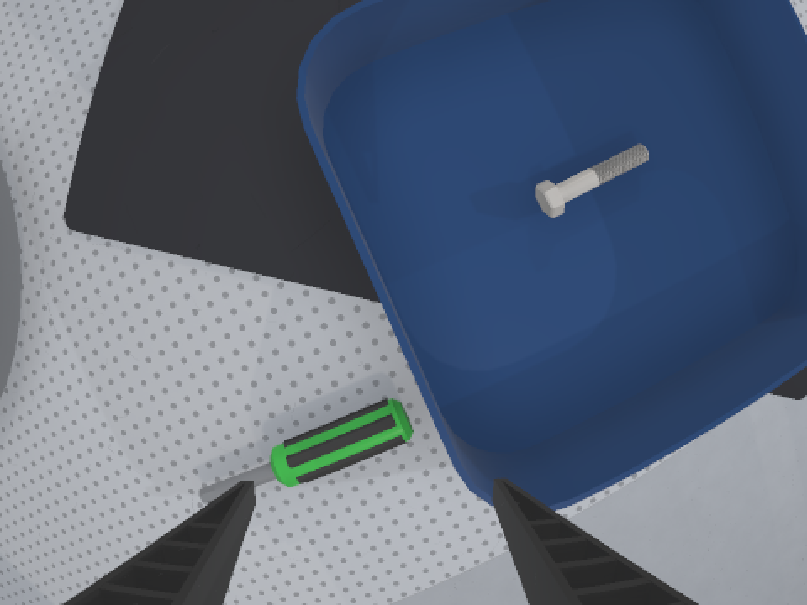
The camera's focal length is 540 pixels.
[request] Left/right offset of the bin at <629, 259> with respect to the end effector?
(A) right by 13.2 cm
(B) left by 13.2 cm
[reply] A
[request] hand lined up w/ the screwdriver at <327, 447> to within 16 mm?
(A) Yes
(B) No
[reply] B
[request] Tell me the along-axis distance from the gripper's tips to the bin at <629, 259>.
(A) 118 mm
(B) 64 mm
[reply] A
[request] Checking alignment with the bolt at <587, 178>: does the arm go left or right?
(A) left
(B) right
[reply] B
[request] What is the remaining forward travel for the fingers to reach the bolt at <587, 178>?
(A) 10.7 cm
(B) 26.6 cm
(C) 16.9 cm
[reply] A
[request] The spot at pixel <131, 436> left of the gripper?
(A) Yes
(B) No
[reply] A
